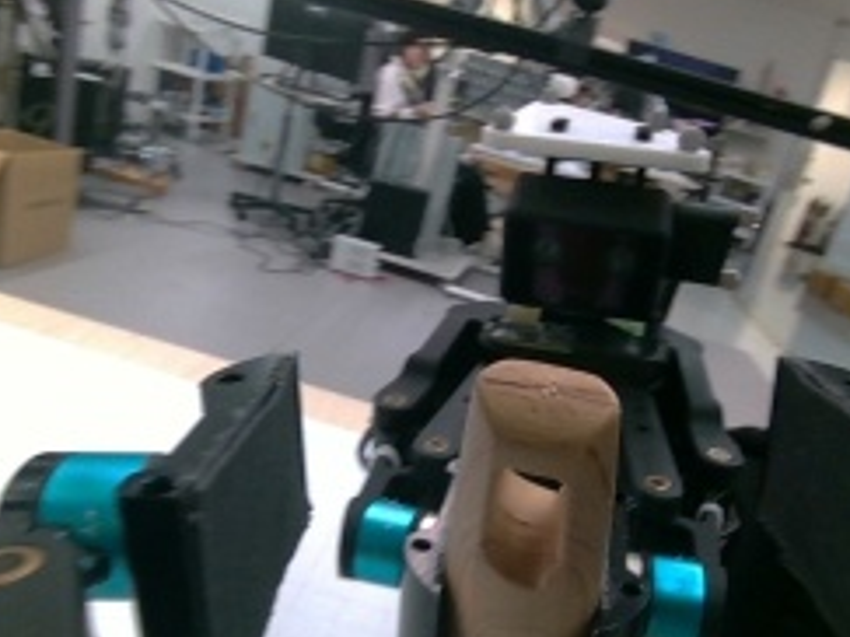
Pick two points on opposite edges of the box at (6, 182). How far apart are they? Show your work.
Actual size ≈ 43.0 cm
Opposite edges: (6, 131), (6, 264)
Size in pixels = 264 − 131 = 133 px
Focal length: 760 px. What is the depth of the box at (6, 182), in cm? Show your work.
Distance = focal length × actual size ÷ size in pixels = 760 × 43.0 ÷ 133 = 245.7 cm
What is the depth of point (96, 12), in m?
3.346
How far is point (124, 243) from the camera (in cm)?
291.3
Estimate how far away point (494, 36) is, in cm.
103.8
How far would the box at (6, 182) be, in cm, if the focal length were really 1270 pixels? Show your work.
Distance = focal length × actual size ÷ size in pixels = 1270 × 43.0 ÷ 133 = 410.6 cm
